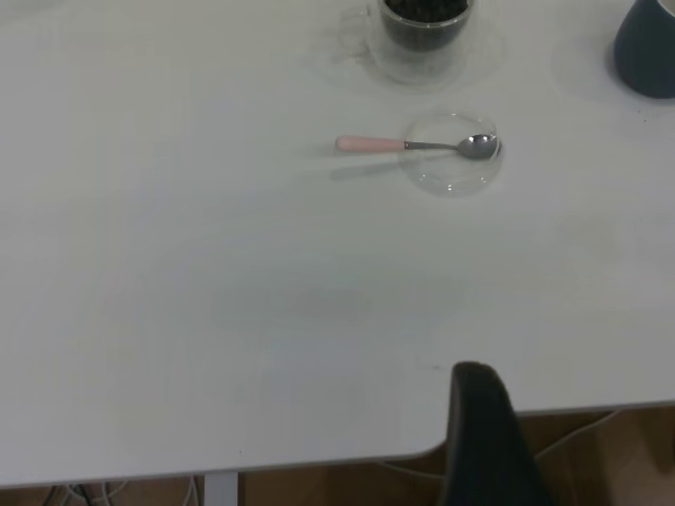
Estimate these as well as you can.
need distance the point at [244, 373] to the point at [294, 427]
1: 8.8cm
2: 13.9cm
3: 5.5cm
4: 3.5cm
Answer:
3
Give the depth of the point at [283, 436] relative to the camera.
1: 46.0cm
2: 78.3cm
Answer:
1
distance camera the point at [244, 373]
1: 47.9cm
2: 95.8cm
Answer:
1
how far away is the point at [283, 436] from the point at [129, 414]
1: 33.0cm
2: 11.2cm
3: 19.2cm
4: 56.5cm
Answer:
2
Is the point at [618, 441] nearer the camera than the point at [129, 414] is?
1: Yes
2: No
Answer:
2
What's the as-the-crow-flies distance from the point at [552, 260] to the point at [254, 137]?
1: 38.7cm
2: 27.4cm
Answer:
2
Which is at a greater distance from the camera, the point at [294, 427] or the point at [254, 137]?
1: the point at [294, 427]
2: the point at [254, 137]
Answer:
2
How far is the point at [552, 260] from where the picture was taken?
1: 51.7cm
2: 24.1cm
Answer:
1
